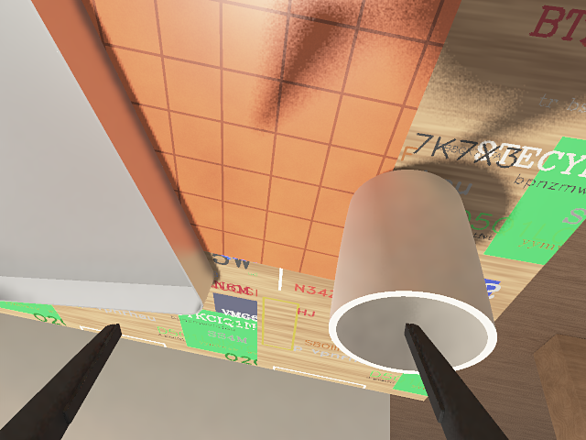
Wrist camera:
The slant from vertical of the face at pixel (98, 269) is 90°.
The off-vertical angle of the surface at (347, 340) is 1°.
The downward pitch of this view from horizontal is 44°.
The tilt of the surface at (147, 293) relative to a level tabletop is 90°.
